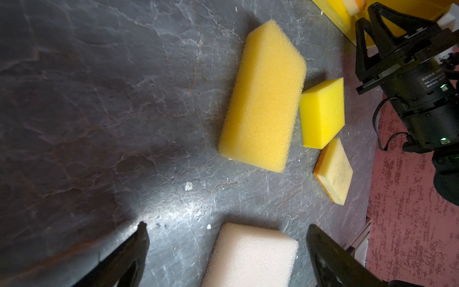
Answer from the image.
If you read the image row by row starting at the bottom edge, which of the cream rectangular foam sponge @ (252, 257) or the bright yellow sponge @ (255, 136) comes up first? The cream rectangular foam sponge.
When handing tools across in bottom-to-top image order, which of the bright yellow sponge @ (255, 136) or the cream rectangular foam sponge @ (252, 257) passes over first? The cream rectangular foam sponge.
